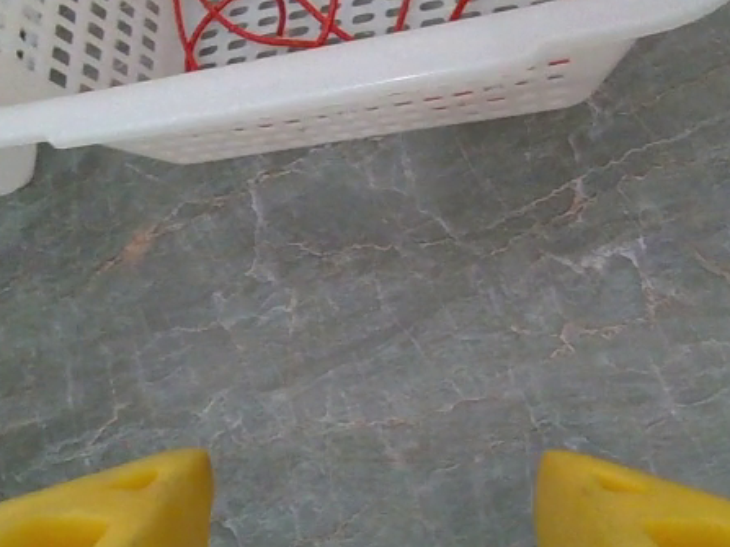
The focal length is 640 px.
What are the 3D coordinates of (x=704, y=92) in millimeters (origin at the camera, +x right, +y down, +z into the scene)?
(131, -70, 240)

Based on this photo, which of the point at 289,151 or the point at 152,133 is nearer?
the point at 152,133

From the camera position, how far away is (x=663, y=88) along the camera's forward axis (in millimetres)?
245

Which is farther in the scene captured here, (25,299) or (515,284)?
(25,299)

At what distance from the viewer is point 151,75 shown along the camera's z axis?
0.961 feet

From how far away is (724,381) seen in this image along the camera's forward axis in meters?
0.213

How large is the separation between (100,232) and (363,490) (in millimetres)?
172

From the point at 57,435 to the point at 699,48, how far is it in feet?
1.022

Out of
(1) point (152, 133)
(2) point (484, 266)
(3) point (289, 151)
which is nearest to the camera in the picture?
(1) point (152, 133)

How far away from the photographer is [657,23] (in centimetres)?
14.4

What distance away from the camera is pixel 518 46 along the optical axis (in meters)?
0.151

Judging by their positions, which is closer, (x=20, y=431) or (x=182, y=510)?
(x=182, y=510)

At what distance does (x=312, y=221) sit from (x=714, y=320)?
158mm

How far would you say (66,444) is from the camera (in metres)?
0.278

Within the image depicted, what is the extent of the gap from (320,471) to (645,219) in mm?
153

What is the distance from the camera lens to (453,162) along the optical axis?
262 millimetres

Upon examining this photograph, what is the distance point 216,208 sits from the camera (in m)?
0.288

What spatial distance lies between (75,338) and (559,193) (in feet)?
0.720

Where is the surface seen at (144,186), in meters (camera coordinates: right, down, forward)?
(-0.105, -0.041, 0.303)

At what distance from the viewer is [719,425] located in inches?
8.29

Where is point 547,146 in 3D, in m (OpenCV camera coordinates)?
(0.073, -0.051, 0.252)

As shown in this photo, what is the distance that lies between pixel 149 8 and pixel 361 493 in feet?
0.782

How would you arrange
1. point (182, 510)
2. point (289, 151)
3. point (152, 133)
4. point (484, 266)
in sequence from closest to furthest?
point (182, 510)
point (152, 133)
point (484, 266)
point (289, 151)
